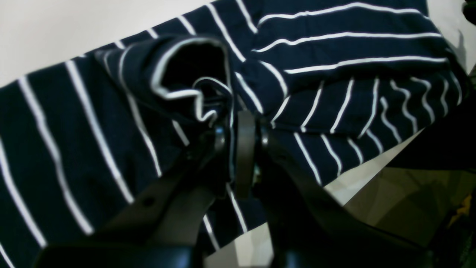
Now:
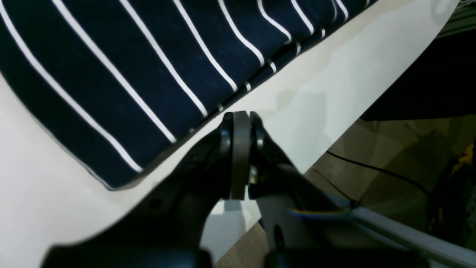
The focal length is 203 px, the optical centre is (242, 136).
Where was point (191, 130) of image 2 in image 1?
hidden
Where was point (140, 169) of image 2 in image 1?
hidden
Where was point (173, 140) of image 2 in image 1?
hidden
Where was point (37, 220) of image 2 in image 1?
hidden
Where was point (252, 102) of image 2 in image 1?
hidden
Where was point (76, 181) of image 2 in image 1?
hidden
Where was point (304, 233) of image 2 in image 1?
on the gripper
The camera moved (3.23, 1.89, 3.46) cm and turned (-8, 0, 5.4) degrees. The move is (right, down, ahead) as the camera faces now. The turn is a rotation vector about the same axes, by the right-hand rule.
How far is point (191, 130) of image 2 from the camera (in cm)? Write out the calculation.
Match in image 1: hidden, so can't triangulate
Depth ~ 14.6 cm
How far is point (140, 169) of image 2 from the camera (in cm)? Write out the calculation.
Match in image 1: hidden, so can't triangulate
Depth ~ 13.8 cm
